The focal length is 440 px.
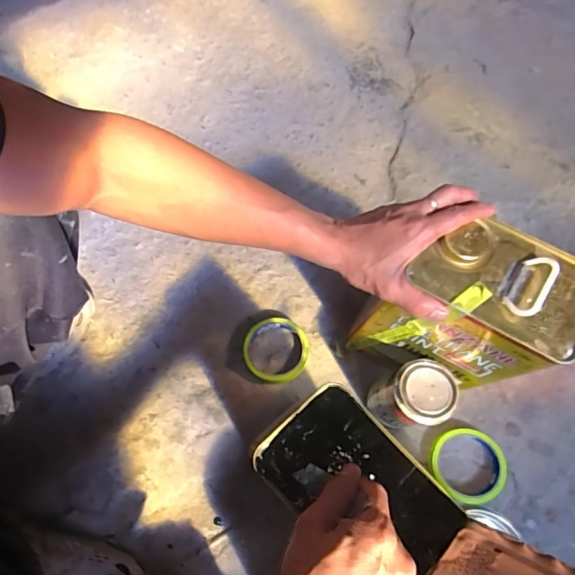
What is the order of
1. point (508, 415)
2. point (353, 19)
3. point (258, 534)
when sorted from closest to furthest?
1. point (258, 534)
2. point (508, 415)
3. point (353, 19)

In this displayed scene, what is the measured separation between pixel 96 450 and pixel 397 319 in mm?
441

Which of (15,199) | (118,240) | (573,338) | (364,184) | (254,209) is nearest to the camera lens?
(15,199)

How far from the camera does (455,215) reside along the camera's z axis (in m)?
0.433

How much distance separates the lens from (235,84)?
3.073 ft

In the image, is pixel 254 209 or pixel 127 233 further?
pixel 127 233

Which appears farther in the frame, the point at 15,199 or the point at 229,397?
the point at 229,397

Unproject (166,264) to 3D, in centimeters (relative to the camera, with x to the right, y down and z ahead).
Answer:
(-20.3, -3.7, 71.5)

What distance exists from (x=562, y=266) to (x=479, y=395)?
273 mm

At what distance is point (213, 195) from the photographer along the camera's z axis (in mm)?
356

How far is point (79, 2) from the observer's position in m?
1.112

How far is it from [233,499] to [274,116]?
0.706 m

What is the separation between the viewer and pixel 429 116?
904mm

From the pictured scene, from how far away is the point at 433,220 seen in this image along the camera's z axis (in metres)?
0.429

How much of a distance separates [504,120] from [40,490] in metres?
1.010

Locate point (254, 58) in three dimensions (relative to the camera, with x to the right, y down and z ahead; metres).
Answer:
(-0.078, -0.498, 1.000)

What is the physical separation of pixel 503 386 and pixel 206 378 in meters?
0.433

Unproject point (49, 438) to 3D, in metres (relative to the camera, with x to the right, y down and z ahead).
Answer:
(-0.340, 0.215, 0.573)

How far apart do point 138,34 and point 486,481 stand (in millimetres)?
1141

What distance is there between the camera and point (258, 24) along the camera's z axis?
106.9 cm

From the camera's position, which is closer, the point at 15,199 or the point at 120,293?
the point at 15,199

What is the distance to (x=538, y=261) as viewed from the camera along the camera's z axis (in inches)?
17.43

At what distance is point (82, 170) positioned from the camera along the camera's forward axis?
11.63 inches
